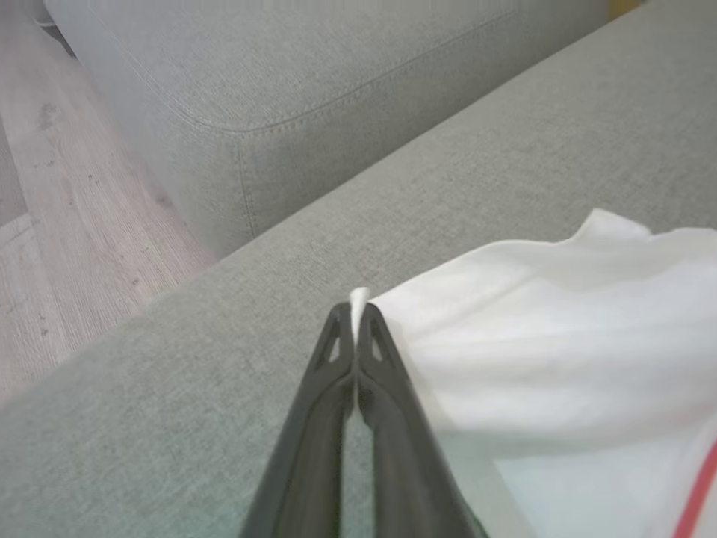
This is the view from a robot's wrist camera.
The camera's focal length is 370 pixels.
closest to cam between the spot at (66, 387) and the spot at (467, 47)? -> spot at (66, 387)
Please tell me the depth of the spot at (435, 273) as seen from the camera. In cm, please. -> 13.9
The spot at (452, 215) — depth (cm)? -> 16.0
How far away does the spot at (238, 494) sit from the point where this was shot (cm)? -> 10.1
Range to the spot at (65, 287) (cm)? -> 61.1
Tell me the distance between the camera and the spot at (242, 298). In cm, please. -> 15.0
